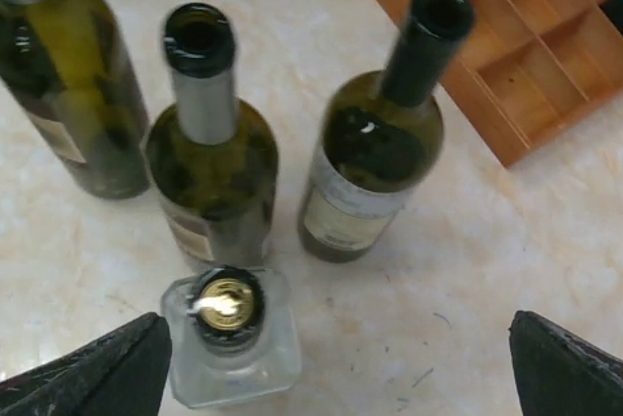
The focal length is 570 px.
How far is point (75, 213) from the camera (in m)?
0.475
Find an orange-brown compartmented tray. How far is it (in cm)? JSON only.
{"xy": [546, 62], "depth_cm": 56.1}
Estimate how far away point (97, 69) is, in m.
0.322
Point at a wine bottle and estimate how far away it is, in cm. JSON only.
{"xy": [380, 144], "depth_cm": 31.2}
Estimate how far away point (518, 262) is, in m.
0.537
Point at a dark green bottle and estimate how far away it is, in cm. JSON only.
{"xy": [209, 141], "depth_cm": 27.5}
